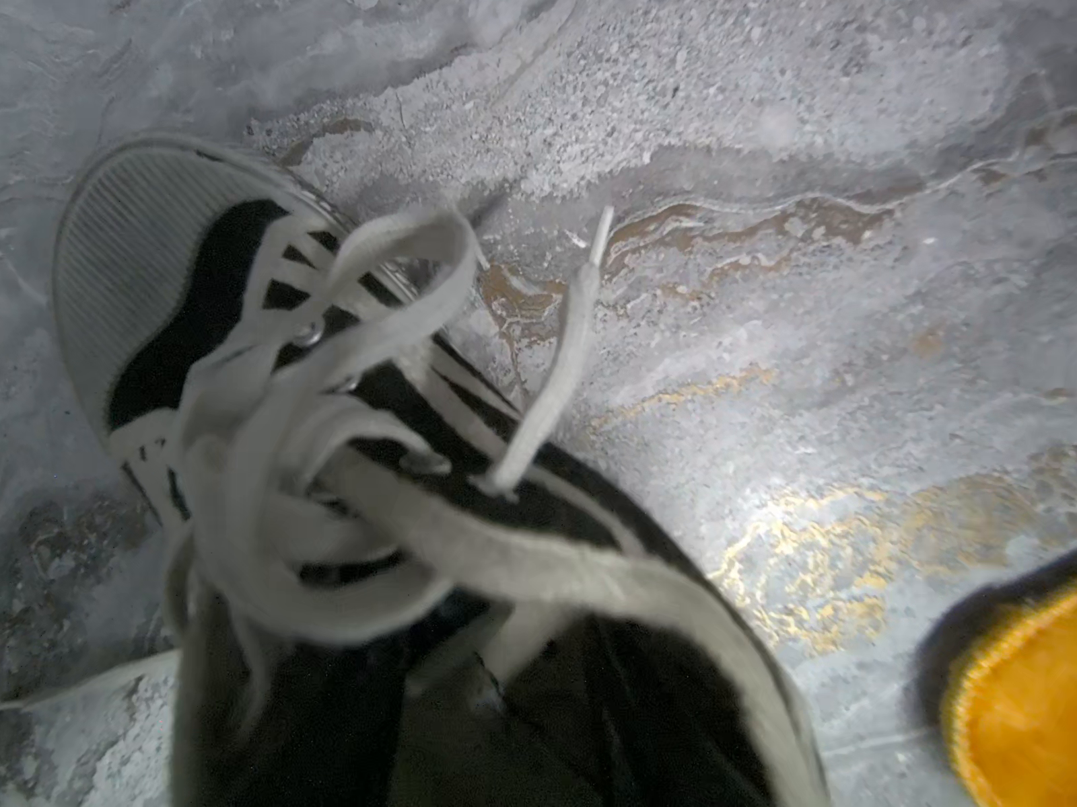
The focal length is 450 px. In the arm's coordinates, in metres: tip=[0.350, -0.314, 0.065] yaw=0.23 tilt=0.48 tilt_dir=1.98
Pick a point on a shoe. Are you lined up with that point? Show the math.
Shoe: at (392, 645)
Where the gripper would land: (511, 548)
Gap right in the image ≈ -0.020 m
Gap up in the image ≈ 0.004 m
Image right, in the arm's axes = (cos(yaw), sin(yaw)) = (cos(0.23), sin(0.23)) = (0.974, 0.228)
Image up, in the arm's axes = (-sin(yaw), cos(yaw)) = (-0.228, 0.974)
Move = gap right × image right + gap up × image up = -0.020 × (0.974, 0.228) + 0.004 × (-0.228, 0.974) = (-0.020, -0.001) m
Target = tip + move = (0.350, -0.314) + (-0.020, -0.001) = (0.330, -0.315) m
Length of the move = √((-0.020)² + (-0.001)²) = 0.02002 m
Lined up (within 0.02 m)? 0.02002 ≥ 0.02, so no
